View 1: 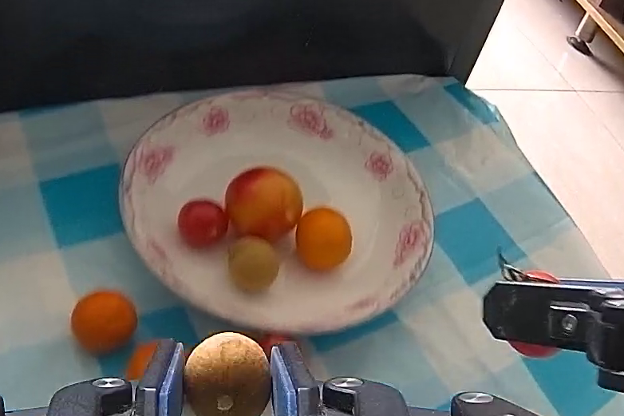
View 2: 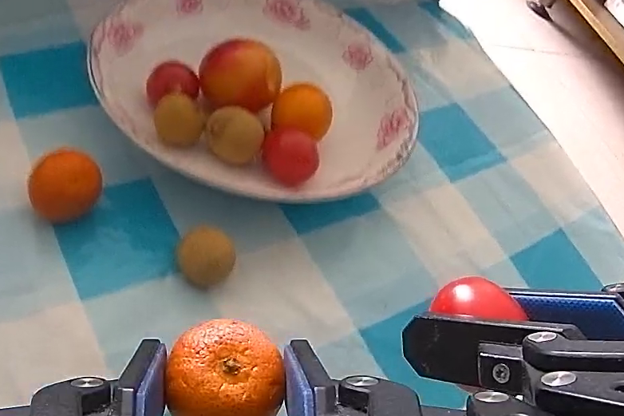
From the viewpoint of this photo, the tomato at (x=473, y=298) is 6.4 inches away.
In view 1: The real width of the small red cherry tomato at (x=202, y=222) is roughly 1.1 inches.
